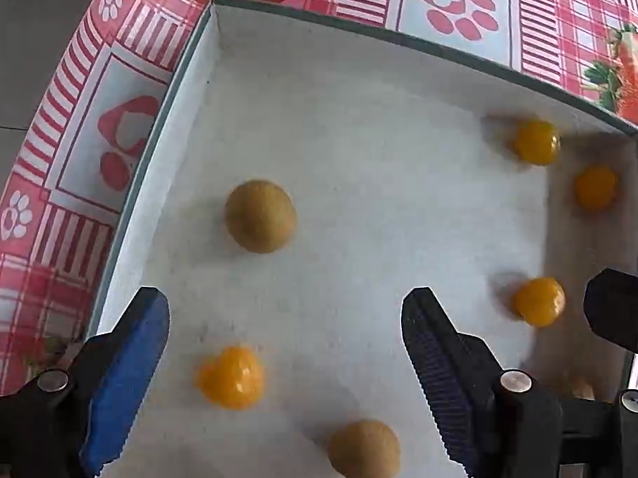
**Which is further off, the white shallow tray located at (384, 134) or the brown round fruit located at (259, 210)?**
The white shallow tray lies farther out.

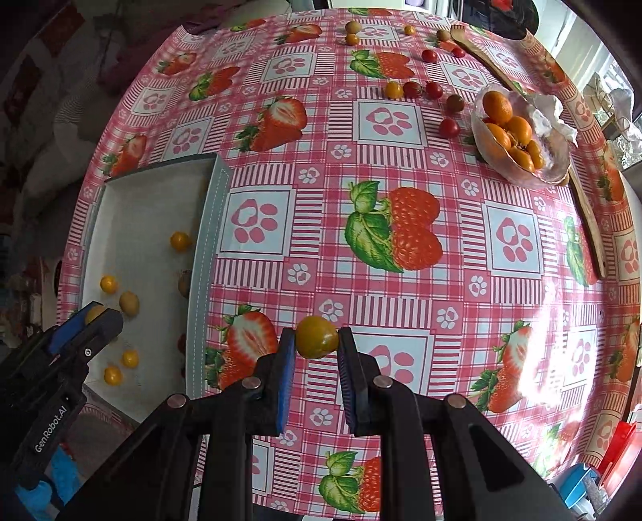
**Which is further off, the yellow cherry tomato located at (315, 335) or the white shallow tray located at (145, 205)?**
The white shallow tray lies farther out.

